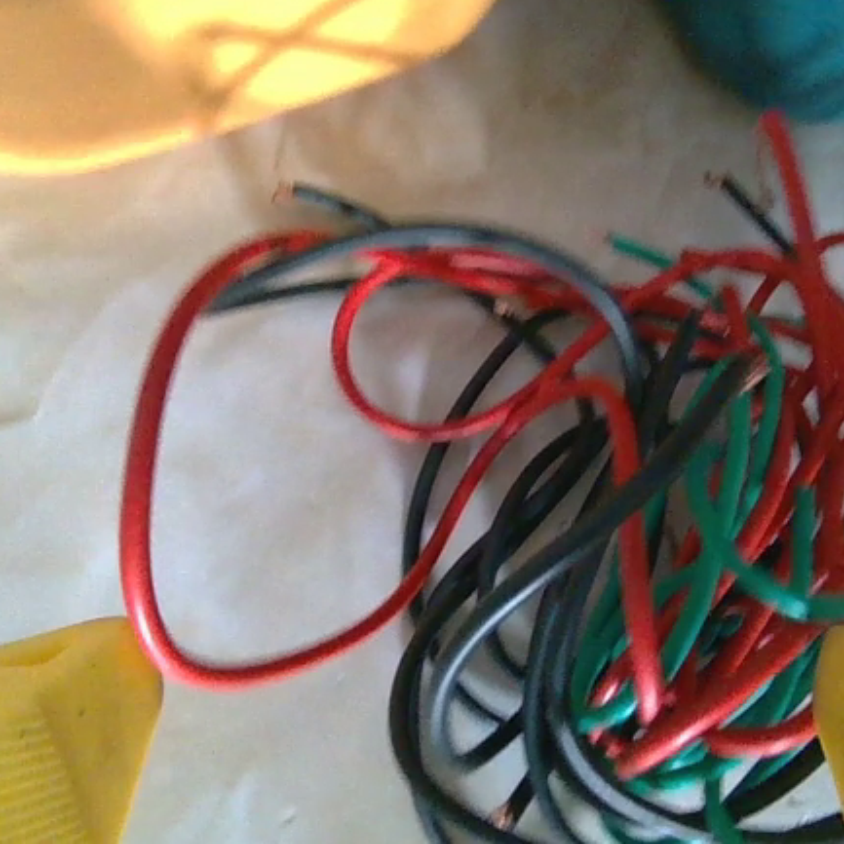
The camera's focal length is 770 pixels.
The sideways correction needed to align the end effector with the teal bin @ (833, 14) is 2.8 in to the right.
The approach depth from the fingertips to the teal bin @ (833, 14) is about 4.2 in.
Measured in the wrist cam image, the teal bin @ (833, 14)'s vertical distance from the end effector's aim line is 2.8 in up.
